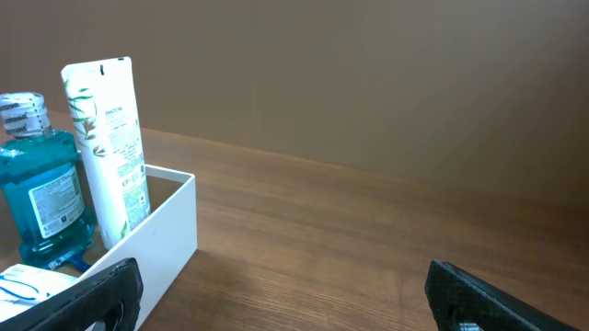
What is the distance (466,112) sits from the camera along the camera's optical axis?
1.761ft

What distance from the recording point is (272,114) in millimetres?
613

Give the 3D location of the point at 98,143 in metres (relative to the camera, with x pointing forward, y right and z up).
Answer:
(0.244, -0.159, 0.017)

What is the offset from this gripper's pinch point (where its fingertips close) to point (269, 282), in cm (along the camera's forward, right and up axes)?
(23.3, -2.5, -9.5)

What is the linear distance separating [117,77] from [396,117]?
468 millimetres

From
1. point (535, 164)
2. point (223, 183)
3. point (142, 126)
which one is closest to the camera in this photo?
point (223, 183)

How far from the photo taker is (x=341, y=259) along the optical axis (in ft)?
1.225

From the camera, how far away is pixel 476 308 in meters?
0.072

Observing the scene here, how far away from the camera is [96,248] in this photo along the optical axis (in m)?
0.338

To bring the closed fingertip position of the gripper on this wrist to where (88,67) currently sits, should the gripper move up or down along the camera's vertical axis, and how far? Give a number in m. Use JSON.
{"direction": "up", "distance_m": 0.110}

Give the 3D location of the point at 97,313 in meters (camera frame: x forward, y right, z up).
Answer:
(0.073, -0.048, -0.037)

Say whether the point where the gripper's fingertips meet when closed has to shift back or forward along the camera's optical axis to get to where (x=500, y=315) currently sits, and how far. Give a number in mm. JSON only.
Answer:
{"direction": "back", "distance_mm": 30}

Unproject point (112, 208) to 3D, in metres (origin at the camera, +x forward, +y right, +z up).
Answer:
(0.274, -0.166, -0.040)

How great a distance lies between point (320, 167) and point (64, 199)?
1.397ft

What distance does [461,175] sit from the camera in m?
0.588

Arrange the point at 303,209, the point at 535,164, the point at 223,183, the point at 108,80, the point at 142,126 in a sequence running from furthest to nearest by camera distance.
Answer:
the point at 142,126, the point at 535,164, the point at 223,183, the point at 303,209, the point at 108,80

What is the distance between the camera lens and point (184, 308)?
286 millimetres

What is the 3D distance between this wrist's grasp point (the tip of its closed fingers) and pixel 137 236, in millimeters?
182

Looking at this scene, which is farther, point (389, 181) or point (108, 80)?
point (389, 181)

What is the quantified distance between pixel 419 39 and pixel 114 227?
0.521 metres

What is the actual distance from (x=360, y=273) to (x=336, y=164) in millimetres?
305

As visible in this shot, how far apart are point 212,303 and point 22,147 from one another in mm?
221

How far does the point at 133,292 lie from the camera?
0.090m

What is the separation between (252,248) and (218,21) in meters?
0.425

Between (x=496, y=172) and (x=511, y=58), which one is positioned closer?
(x=511, y=58)

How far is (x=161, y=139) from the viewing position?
64.0cm

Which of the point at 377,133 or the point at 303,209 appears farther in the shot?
the point at 377,133
